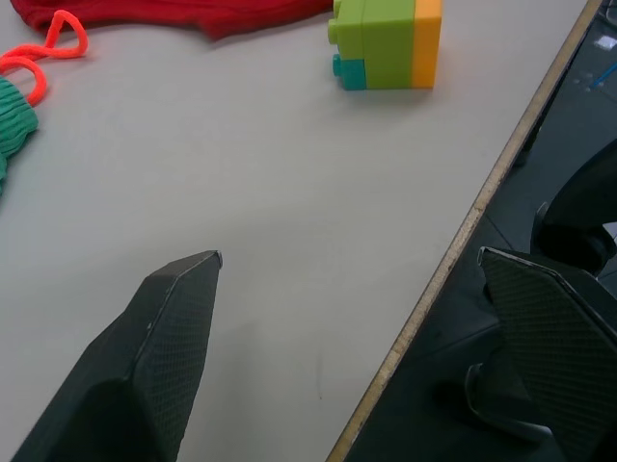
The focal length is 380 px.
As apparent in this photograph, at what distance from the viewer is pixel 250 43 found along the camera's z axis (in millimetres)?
214

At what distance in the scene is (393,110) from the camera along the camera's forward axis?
0.533 ft

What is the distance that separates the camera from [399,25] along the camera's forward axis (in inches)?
5.92

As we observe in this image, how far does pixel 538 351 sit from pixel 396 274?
5.3cm

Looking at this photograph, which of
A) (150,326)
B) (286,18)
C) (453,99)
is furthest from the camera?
(286,18)

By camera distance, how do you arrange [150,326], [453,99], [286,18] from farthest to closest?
[286,18] > [453,99] > [150,326]

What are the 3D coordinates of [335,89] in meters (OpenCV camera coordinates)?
(0.013, -0.065, 0.177)

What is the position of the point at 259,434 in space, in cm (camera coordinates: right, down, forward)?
(-1.3, 5.7, 10.5)

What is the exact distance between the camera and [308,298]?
0.12 meters

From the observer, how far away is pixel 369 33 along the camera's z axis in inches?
6.11

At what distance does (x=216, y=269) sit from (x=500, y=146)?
115 mm

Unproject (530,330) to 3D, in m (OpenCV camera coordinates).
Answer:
(0.046, 0.021, 0.078)

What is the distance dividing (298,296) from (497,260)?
0.201 feet

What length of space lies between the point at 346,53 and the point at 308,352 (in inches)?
4.96

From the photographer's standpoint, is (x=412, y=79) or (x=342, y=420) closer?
(x=342, y=420)

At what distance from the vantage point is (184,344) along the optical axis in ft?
0.24

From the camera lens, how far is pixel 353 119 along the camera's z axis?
0.538 feet

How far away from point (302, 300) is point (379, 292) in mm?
25

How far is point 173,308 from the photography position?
0.07 meters

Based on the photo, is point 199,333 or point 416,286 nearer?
point 199,333

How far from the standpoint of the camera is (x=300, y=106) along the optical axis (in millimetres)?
176

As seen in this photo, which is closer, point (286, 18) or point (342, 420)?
point (342, 420)

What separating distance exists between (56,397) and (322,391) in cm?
7.1
